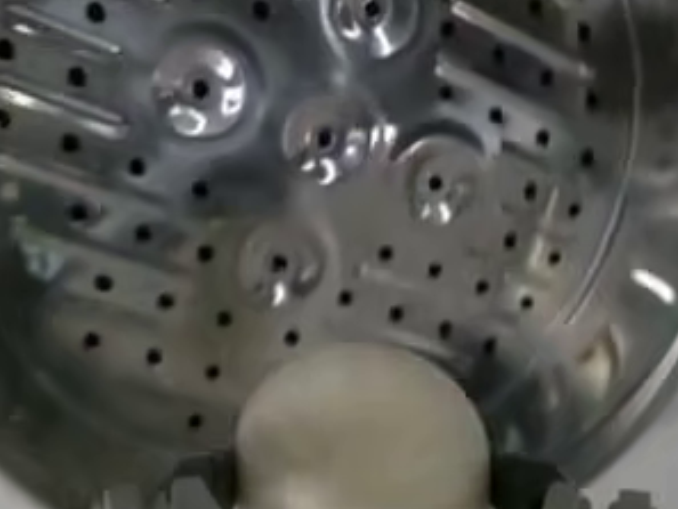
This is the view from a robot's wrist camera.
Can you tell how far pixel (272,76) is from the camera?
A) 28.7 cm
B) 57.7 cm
A
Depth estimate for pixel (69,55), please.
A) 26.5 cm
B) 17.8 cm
A
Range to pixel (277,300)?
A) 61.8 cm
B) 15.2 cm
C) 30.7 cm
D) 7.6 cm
C
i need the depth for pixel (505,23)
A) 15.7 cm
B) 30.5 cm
B
